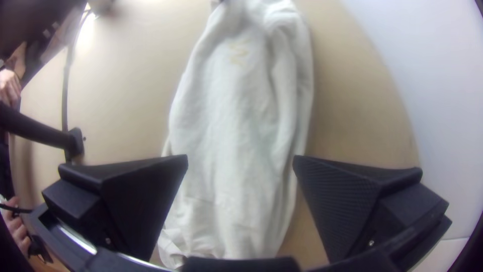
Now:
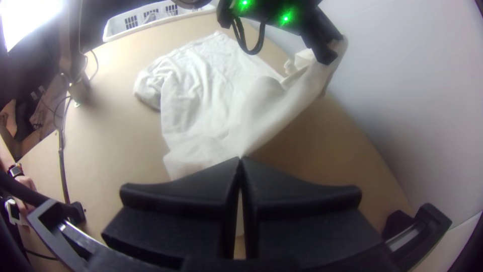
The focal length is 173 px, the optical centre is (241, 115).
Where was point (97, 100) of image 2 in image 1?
[122, 10]
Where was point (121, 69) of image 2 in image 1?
out of view
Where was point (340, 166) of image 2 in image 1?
[384, 127]
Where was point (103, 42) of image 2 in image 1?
out of view
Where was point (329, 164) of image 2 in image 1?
[376, 121]
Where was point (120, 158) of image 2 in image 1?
[143, 70]
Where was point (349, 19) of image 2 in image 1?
out of view
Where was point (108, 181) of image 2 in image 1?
[121, 97]
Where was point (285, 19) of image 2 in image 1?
out of view
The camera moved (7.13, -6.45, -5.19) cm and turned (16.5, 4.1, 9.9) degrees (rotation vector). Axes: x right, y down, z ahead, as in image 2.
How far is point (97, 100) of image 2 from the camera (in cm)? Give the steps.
In image 1: (122, 10)
Lens distortion: too large to triangulate
Estimated depth ≈ 35.0 cm
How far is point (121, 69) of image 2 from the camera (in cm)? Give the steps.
In image 1: out of view, so can't triangulate
Estimated depth ≈ 42.6 cm
